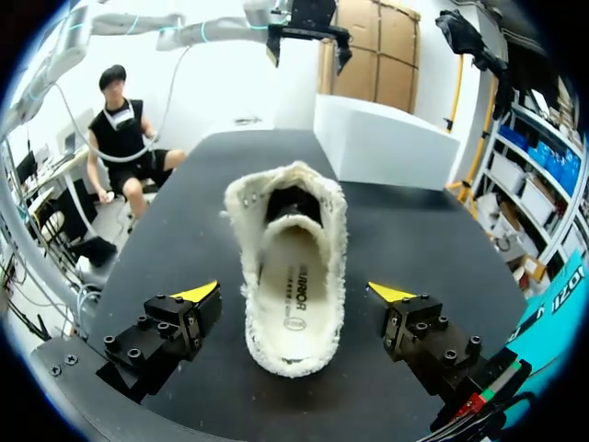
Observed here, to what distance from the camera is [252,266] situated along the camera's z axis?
134 millimetres

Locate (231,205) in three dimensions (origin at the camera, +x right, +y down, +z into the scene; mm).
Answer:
(-45, -9, 134)

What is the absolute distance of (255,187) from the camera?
0.544 feet

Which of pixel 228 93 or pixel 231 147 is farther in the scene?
pixel 228 93

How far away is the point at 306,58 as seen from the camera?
1.078 m

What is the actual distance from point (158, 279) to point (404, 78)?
69.45 inches

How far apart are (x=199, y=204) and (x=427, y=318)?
12.49 inches

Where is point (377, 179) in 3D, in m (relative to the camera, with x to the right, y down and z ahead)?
(0.168, -0.080, 0.366)

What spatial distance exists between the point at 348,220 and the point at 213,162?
333mm

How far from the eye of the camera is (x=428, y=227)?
27.5 centimetres

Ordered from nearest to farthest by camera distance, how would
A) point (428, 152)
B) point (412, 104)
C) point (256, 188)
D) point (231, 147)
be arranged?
point (256, 188) → point (428, 152) → point (231, 147) → point (412, 104)

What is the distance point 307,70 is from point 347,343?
1560 millimetres

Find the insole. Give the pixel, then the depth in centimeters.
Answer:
(293,295), 15.7 centimeters

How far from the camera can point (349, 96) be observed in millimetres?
1155

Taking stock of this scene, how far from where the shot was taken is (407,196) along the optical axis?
1.133ft

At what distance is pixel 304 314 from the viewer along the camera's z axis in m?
0.143

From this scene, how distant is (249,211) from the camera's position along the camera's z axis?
0.152 meters

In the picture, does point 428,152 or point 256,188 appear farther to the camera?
point 428,152
